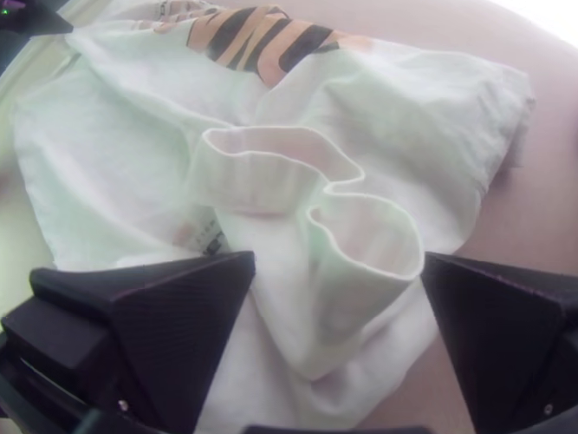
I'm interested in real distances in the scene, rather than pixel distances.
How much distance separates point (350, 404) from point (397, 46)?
0.216m

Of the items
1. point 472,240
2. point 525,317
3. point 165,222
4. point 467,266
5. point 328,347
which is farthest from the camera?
point 165,222

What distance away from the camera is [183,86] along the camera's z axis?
24.3cm

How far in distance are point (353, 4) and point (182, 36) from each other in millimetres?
186

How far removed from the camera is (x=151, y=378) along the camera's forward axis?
0.059 meters

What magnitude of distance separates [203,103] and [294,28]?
0.095m

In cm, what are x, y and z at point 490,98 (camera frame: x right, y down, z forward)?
(11.3, -6.6, 13.1)

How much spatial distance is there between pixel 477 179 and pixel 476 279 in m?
0.085

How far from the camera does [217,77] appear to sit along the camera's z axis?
0.232m

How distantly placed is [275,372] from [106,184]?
20.1 centimetres

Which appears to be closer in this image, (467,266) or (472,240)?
(467,266)

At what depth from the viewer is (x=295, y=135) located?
13.6 centimetres

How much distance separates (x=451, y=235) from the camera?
0.438ft

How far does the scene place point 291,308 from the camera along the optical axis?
0.123 meters

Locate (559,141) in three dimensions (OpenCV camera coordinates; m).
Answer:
(0.216, -0.056, 0.161)

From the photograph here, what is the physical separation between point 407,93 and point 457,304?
0.372 feet

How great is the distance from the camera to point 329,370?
121 millimetres

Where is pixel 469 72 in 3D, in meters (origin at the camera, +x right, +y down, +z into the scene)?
(0.106, -0.086, 0.139)

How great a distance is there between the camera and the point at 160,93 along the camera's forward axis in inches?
9.70

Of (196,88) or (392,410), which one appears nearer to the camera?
(392,410)

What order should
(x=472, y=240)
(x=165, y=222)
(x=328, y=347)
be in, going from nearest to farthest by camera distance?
(x=328, y=347) < (x=472, y=240) < (x=165, y=222)

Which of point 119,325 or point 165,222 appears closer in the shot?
point 119,325

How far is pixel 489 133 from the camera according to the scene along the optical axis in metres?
0.131
